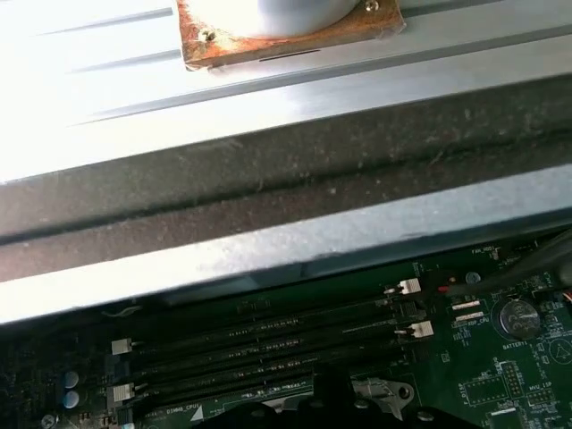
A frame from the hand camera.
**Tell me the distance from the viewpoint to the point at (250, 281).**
17.0 centimeters

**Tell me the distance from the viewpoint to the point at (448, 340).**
17.8 centimeters

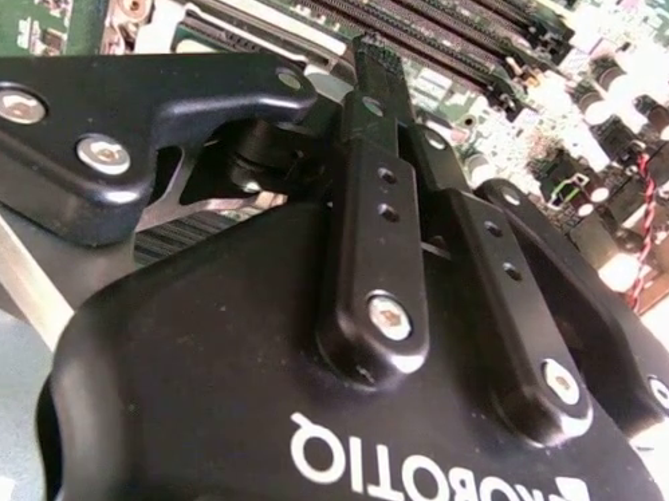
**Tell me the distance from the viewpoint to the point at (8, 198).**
8.1 centimeters

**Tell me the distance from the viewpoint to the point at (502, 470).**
7.5 centimeters

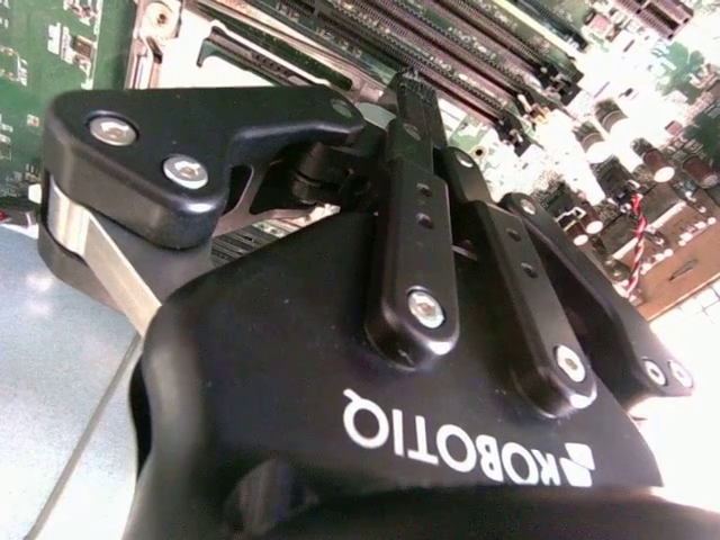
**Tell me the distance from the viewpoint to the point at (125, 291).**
8.1 centimeters

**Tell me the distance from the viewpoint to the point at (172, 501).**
5.4 centimeters

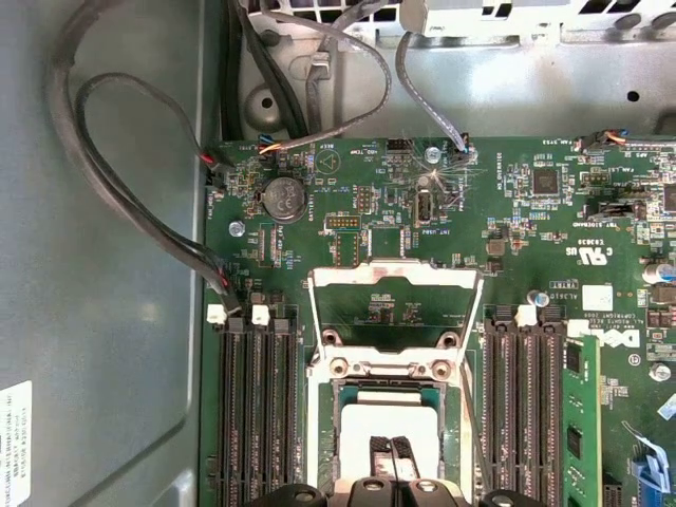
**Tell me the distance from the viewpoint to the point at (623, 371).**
18.9 centimeters

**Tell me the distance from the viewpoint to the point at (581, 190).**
19.1 centimeters

